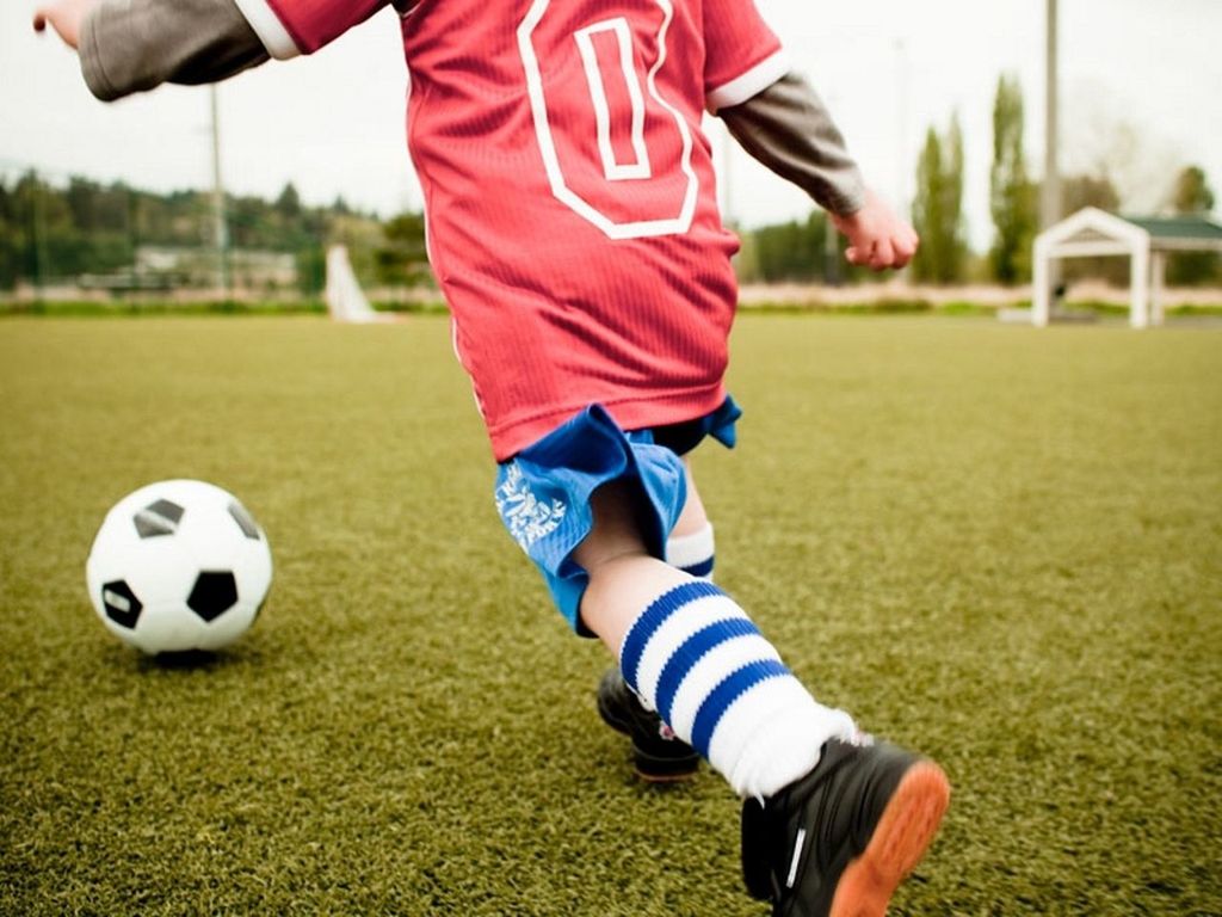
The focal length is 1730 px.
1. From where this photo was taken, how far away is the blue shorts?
1.32 metres.
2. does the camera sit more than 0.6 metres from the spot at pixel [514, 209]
Yep.
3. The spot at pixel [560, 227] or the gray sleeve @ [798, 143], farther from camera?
The gray sleeve @ [798, 143].
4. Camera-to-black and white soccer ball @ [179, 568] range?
1.97 metres.
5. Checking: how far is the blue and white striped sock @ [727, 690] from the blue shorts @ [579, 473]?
0.20 metres.
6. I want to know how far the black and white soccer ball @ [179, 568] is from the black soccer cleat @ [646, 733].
0.64 metres.
